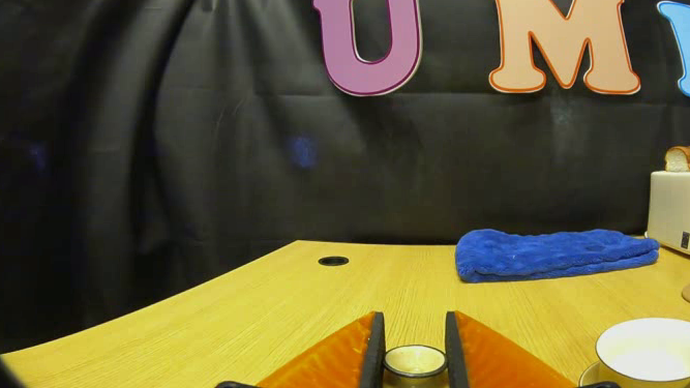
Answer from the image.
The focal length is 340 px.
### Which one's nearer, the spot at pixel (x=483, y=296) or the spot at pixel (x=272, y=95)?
spot at pixel (x=483, y=296)

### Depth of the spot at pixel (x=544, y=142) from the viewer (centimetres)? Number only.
56.1

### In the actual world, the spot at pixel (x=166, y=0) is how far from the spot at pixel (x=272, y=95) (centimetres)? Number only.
36.9

